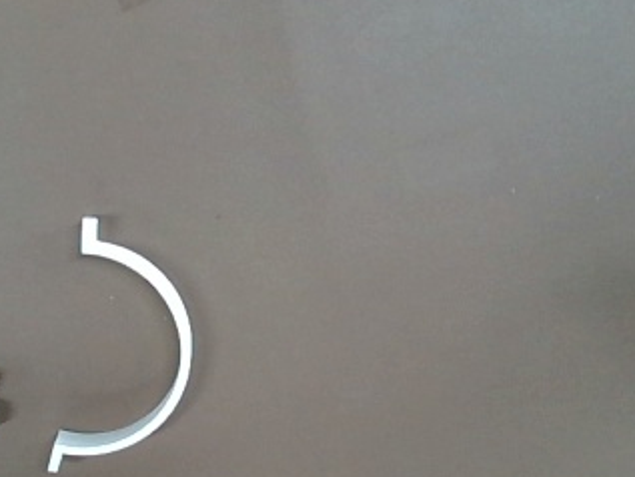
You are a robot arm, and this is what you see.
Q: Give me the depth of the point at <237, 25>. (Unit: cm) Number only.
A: 55.8
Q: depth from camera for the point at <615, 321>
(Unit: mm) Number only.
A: 624
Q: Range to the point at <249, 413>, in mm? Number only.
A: 593
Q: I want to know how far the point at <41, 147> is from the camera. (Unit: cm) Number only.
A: 54.8
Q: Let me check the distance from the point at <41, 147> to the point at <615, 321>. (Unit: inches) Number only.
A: 17.8
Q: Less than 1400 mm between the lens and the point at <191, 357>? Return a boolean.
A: True
